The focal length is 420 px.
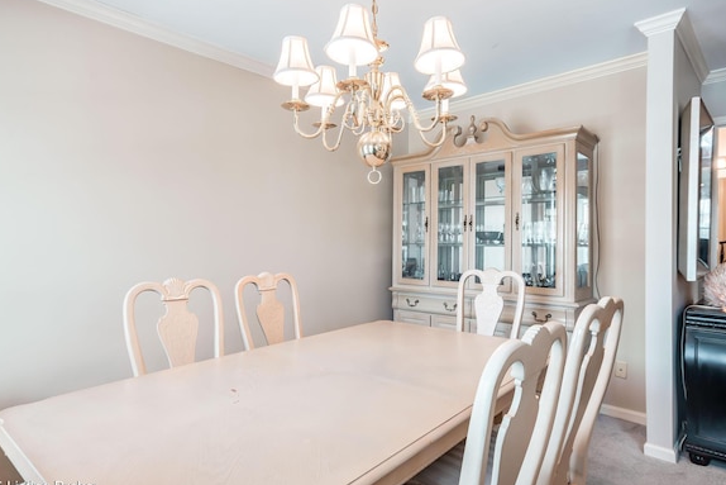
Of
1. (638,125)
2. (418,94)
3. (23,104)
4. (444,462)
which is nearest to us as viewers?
(444,462)

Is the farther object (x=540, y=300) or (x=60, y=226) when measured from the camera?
(x=540, y=300)

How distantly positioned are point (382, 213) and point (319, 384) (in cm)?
252

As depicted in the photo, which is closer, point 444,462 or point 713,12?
point 444,462

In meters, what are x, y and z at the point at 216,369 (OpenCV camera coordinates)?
(-0.54, 0.46, 1.52)

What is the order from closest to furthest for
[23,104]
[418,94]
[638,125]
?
[23,104]
[638,125]
[418,94]

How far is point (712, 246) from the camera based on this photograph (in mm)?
3122

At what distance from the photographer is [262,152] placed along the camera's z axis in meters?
2.83

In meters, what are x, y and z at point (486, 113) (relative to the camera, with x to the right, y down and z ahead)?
(1.02, -1.07, 3.46)

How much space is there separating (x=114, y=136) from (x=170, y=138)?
11.4 inches

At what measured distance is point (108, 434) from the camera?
1.00 meters

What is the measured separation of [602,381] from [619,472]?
1.16 meters

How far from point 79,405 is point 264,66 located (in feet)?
7.67

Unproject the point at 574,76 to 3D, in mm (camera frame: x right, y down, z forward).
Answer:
(1510, -1182, 2981)

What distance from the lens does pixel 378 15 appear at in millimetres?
2202

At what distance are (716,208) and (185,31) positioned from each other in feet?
12.7

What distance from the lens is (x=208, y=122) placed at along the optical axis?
2542mm

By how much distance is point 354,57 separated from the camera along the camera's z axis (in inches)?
57.7

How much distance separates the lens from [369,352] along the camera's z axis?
1734mm

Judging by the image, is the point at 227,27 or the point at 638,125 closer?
the point at 227,27

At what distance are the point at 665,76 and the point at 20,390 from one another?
351cm

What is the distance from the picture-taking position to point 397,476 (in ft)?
3.01

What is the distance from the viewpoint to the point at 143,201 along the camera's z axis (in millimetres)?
2259
